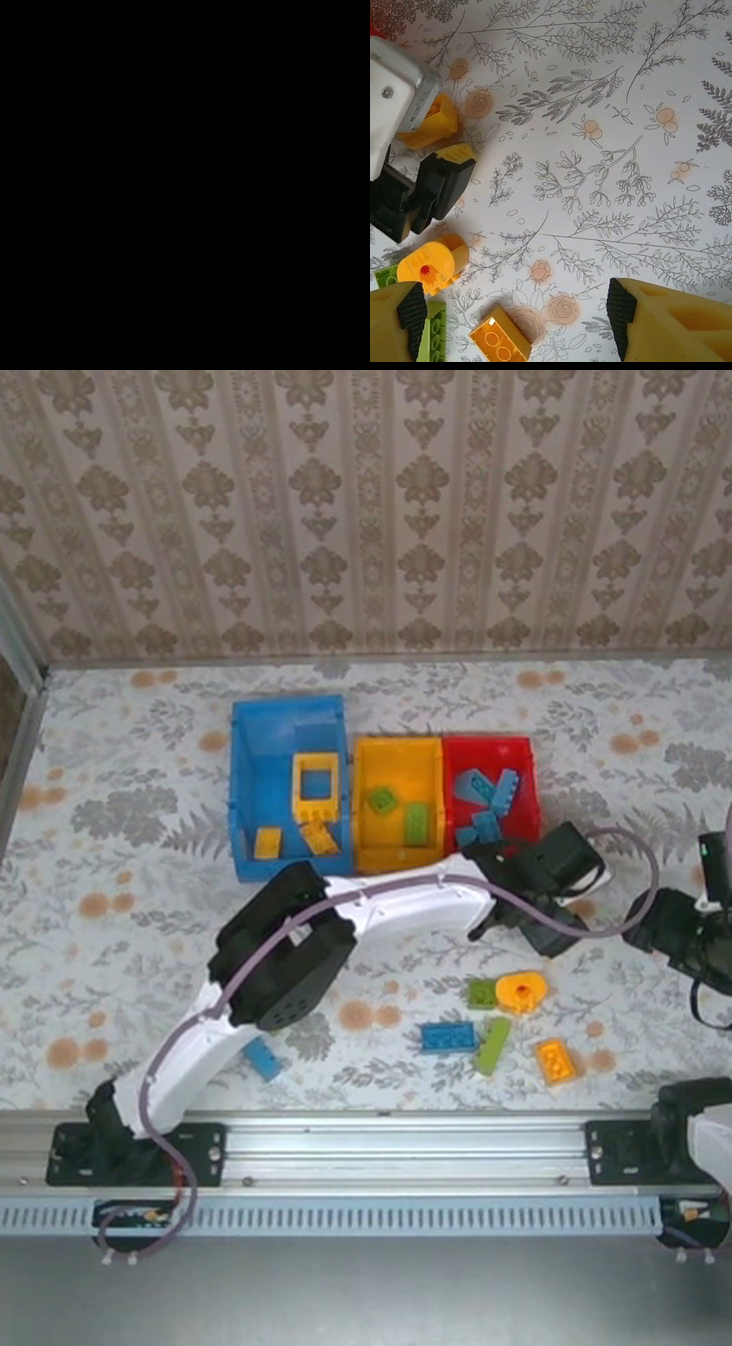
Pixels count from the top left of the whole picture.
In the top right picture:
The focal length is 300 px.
* **left/right shift for the round orange lego near <431, 264> (centimeters):** left: 7.2
* **wrist-cam end effector alignment to the green lego near <431, 335> (centimeters):** left: 7.6 and down: 17.6
* **the round orange lego near <431, 264> forward separation from fingertips along the gripper's pointing direction (centimeters):** 13.6
* **camera range to the green lego near <431, 335> (centimeters):** 27.4
